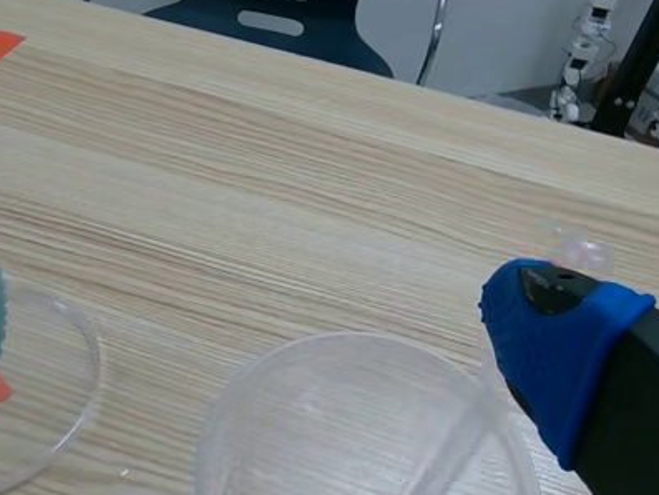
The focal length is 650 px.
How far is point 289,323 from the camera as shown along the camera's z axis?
0.926ft

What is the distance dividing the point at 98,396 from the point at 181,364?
34 millimetres

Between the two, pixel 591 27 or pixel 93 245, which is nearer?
pixel 93 245

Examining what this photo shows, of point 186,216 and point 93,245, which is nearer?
point 93,245

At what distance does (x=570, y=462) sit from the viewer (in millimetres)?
100

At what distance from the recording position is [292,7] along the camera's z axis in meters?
1.035

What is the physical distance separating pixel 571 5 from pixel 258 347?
1.555m

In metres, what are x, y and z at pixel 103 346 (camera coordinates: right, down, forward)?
(-0.092, 0.040, 0.259)

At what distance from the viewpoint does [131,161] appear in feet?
1.120

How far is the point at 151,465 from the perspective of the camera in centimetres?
22.8

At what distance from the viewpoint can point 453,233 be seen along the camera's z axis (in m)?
0.341

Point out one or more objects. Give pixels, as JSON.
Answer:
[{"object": "clear beaker", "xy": [344, 339]}]

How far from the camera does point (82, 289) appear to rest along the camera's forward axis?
278 millimetres

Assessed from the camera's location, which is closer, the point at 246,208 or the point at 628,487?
the point at 628,487

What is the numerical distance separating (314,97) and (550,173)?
151 millimetres

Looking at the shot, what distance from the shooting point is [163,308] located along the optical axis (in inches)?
10.94

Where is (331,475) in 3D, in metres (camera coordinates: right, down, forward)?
(0.000, 0.071, 0.200)

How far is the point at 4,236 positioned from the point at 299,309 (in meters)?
0.140
